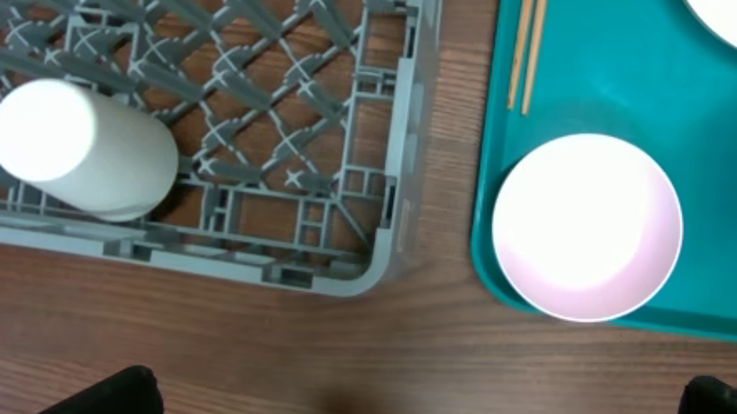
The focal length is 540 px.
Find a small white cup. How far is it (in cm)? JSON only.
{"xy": [84, 147], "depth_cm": 28.1}
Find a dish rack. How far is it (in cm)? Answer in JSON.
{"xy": [310, 95], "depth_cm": 31.1}
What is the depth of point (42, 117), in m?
0.281
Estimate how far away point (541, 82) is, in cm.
39.3
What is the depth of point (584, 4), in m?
0.392
